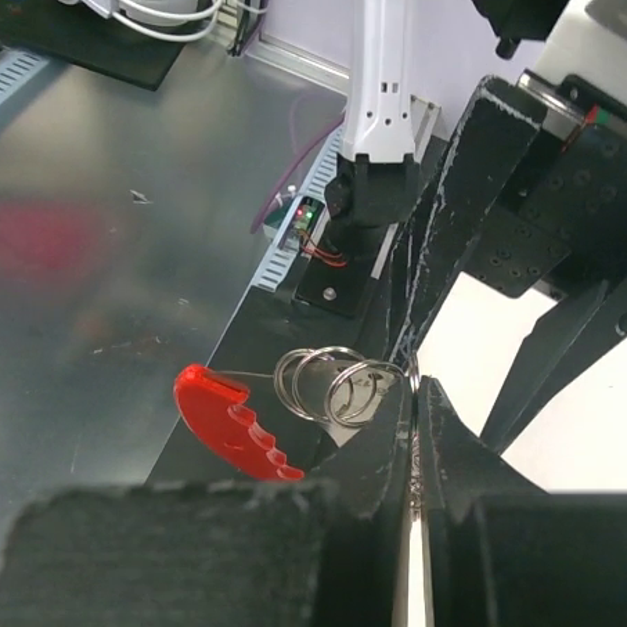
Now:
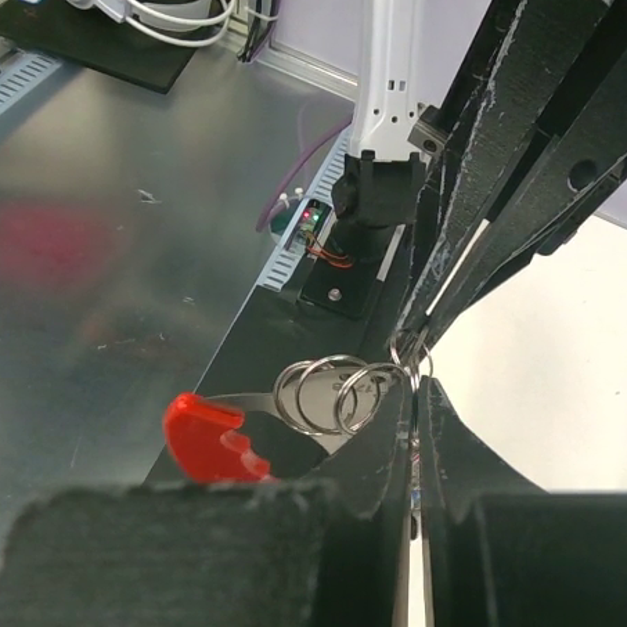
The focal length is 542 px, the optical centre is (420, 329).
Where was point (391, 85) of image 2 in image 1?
[383, 87]
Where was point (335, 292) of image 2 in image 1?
[330, 291]
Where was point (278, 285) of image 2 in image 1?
[273, 285]
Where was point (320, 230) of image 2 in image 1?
[314, 228]
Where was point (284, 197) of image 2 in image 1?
[278, 196]
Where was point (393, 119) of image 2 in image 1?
[387, 122]
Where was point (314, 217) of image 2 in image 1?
[308, 215]
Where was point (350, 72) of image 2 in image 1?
[343, 65]
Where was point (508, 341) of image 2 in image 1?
[503, 336]
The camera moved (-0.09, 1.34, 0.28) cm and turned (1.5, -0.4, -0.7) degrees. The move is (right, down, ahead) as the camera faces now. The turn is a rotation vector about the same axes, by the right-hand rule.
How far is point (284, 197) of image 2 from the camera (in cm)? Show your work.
In image 1: (278, 196)
Lens distortion: small
With the camera's turn undone = (278, 196) rotated by (-1.5, 0.4, 0.7) degrees = (284, 209)
Disparity in y = 209 - 197 = 12 px
Pixels from centre = 209 - 329 = -120 px
Depth = (focal length * move down - pixels from centre * move ahead) / disparity = (542 * 1.34 - (-120) * 0.28) / 12 = (726.28 - (-33.6)) / 12 = 759.88 / 12 = 63.3 cm
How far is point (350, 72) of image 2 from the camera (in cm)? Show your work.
In image 1: (343, 65)
Lens distortion: small
With the camera's turn undone = (343, 65) rotated by (-1.5, 0.4, 0.7) degrees = (351, 82)
Disparity in y = 82 - 72 = 10 px
Pixels from centre = 82 - 329 = -247 px
Depth = (focal length * move down - pixels from centre * move ahead) / disparity = (542 * 1.34 - (-247) * 0.28) / 10 = (726.28 - (-69.16)) / 10 = 795.44 / 10 = 79.5 cm
